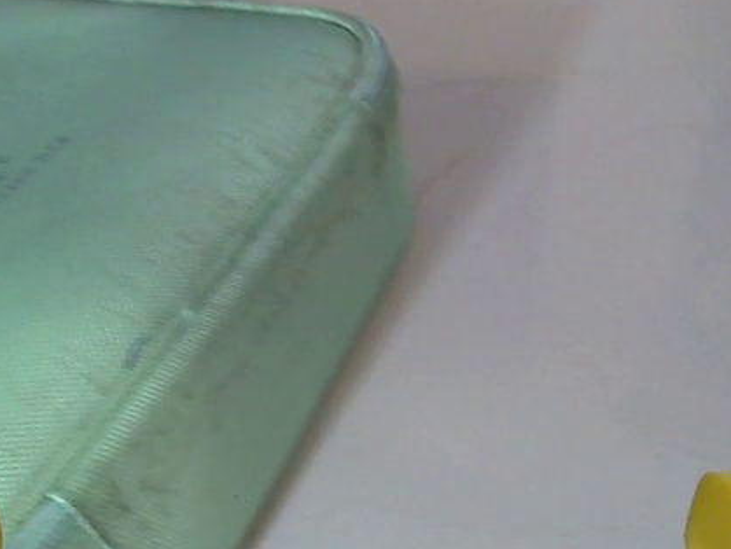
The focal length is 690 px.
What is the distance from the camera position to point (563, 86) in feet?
1.22

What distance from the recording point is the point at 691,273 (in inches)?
10.88

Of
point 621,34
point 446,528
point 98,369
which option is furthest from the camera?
point 621,34

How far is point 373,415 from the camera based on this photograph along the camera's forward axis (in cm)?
25.1

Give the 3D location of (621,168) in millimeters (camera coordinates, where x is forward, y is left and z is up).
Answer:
(322, -118, 49)

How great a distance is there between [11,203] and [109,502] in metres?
0.11

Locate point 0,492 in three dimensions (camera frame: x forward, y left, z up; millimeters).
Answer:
(148, 80, -48)

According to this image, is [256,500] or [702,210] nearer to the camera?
[256,500]

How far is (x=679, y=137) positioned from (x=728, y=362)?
13.0 centimetres

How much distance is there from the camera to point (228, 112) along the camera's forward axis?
23.3 centimetres

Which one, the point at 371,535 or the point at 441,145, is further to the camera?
the point at 441,145

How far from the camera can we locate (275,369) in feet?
0.71

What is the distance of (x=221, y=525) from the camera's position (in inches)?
8.22

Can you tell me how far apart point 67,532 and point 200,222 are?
0.09 meters

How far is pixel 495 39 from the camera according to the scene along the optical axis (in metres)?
0.41

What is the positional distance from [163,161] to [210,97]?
3.5 centimetres

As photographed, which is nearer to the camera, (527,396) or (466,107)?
(527,396)

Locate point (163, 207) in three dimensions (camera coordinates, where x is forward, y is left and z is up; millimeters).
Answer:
(205, 61, 20)

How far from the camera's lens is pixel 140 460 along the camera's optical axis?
0.555 feet

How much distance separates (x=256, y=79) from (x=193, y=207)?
0.217 ft

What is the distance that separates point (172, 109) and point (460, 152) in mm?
156

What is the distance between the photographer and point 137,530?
0.17 meters

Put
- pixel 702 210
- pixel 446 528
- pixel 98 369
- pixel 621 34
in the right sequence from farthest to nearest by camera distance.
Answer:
1. pixel 621 34
2. pixel 702 210
3. pixel 446 528
4. pixel 98 369
